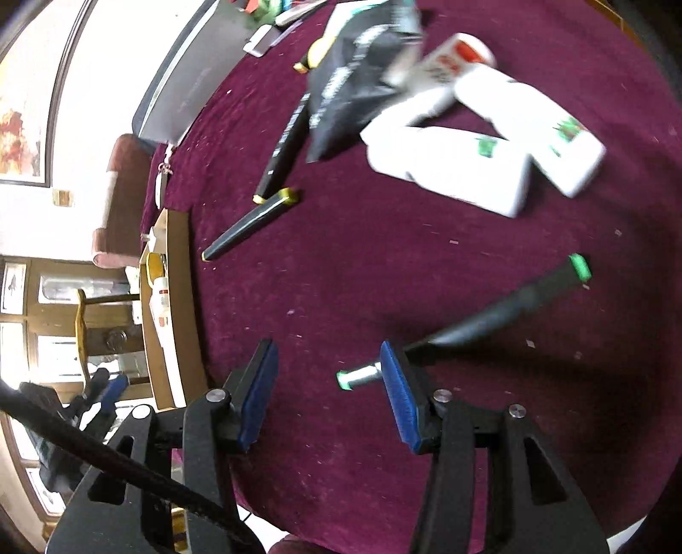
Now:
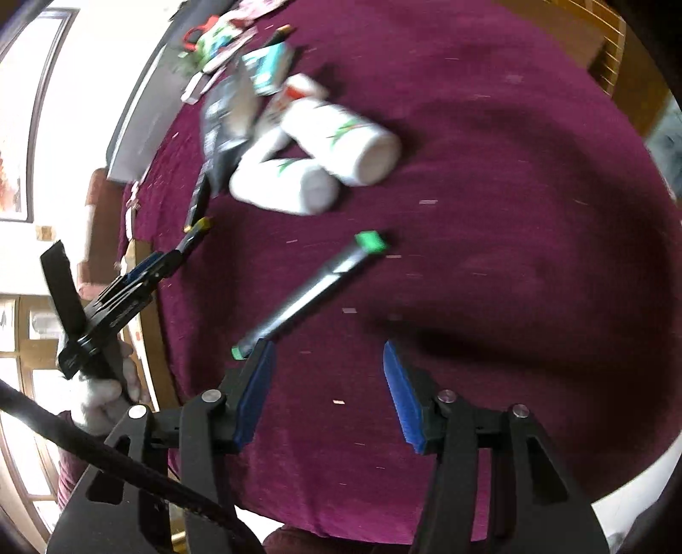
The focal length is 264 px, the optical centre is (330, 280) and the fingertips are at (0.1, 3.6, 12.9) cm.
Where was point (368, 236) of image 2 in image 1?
[579, 260]
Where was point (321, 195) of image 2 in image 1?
[520, 193]
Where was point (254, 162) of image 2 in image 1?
[398, 123]
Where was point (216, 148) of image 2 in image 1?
[347, 93]
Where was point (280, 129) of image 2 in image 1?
[447, 91]
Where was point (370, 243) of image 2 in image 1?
[582, 270]
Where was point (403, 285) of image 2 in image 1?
[592, 321]
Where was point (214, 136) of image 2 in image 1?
[342, 78]
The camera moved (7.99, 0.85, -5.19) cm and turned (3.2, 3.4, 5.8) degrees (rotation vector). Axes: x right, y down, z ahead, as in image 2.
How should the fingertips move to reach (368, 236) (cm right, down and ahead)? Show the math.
Match in image 1: (579, 260)
Lens distortion: too large to triangulate
Depth by eye ~ 13.5 cm
Right of the camera = (x - centre x) * depth / focal length = (368 - 330) * 13.5 / 264 = 1.9 cm
Down from the camera = (y - centre y) * depth / focal length = (236 - 280) * 13.5 / 264 = -2.2 cm
Offset = (right, down, depth) - fingertips = (1.9, -2.2, 13.5) - (0.1, 3.6, 12.9) = (1.8, -5.8, 0.6) cm
If I closed now, would that point be between the fingertips? no
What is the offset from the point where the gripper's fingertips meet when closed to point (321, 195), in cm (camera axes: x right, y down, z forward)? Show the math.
Match in image 1: (520, 193)
Lens distortion: too large to triangulate
Depth by eye ~ 14.7 cm
Right of the camera ~ -0.5 cm
Down from the camera ~ -4.9 cm
Offset = (right, down, depth) - fingertips = (-0.5, -4.9, 14.7) - (0.1, 3.6, 12.9) = (-0.6, -8.5, 1.8) cm
If I closed now, would that point be between the fingertips? no
